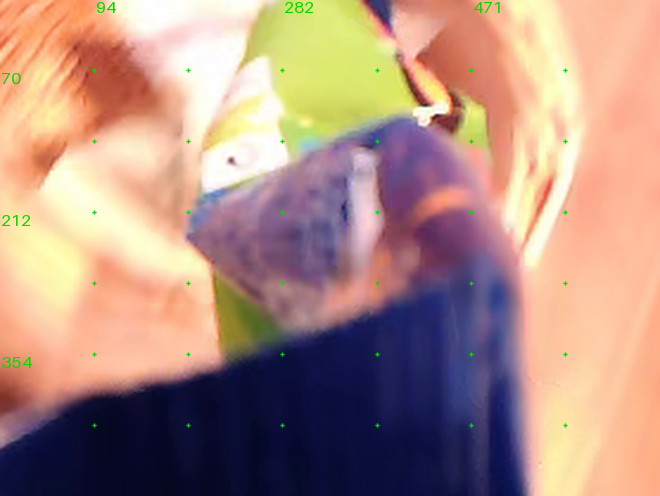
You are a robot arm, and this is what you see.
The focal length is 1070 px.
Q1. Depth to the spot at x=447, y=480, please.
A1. roughly 64 millimetres

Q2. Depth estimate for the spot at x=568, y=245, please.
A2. roughly 420 millimetres

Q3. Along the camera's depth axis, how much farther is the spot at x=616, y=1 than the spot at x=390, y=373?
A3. roughly 412 millimetres

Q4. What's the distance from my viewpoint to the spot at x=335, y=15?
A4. roughly 145 millimetres

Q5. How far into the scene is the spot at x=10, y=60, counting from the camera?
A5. roughly 354 millimetres

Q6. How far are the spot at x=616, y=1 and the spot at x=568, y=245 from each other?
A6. roughly 126 millimetres

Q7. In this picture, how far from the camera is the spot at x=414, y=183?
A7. roughly 95 millimetres

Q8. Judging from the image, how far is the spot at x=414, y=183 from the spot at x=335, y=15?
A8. roughly 57 millimetres

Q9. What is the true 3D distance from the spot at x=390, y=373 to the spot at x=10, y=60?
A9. roughly 320 millimetres

